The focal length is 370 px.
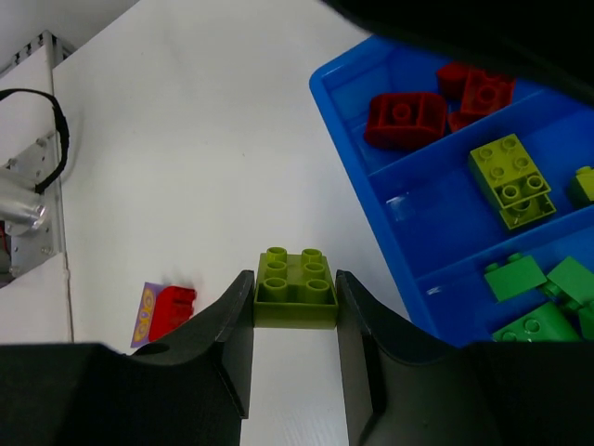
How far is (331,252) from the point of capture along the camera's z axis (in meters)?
0.325

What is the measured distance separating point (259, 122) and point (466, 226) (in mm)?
239

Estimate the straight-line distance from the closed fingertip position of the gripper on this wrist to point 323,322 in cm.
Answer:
2.0

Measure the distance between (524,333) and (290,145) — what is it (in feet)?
0.853

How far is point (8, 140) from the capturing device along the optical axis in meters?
0.575

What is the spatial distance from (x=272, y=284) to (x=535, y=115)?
0.766ft

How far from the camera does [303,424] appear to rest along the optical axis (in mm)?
294

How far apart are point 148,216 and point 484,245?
352mm

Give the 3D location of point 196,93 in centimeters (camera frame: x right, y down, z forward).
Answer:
(-13.3, -16.6, 45.0)

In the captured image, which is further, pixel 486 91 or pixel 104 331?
pixel 104 331

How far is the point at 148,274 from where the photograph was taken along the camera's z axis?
0.401 meters

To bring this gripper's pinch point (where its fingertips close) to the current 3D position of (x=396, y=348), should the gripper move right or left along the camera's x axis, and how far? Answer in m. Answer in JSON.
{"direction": "right", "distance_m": 0.021}

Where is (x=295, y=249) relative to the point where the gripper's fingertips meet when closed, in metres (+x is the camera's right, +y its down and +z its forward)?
(-0.005, -0.001, 0.191)

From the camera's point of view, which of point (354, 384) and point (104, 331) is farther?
point (104, 331)

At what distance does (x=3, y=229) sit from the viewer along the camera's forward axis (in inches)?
19.96

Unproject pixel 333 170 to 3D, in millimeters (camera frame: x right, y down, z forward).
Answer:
(28, -54, 347)

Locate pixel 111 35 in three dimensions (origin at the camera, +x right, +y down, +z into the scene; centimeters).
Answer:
(-29.8, -29.8, 56.1)

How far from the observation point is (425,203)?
11.77 inches

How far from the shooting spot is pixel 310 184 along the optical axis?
353 millimetres

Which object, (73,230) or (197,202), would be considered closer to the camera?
(197,202)

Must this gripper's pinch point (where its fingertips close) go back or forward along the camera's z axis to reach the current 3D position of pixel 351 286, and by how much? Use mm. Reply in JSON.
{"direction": "back", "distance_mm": 25}

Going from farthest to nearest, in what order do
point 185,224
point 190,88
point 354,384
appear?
1. point 190,88
2. point 185,224
3. point 354,384

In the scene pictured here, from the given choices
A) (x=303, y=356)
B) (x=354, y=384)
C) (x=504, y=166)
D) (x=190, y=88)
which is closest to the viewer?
(x=354, y=384)

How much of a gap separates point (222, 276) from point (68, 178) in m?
0.308

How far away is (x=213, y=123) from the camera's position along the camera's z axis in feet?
1.395

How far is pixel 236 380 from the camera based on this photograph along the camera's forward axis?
93 millimetres
